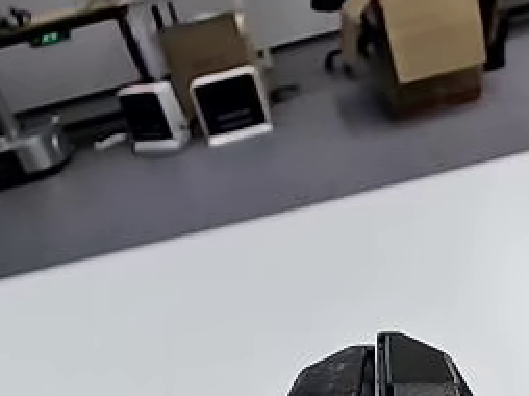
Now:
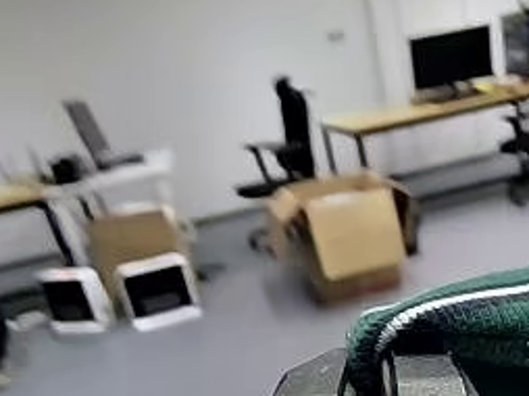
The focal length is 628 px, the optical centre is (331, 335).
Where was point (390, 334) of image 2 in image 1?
moved
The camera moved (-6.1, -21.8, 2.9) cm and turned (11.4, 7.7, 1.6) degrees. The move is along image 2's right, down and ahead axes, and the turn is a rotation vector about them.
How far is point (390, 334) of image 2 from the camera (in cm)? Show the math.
Match in image 1: it moved, so can't triangulate
Depth ≈ 8.9 cm
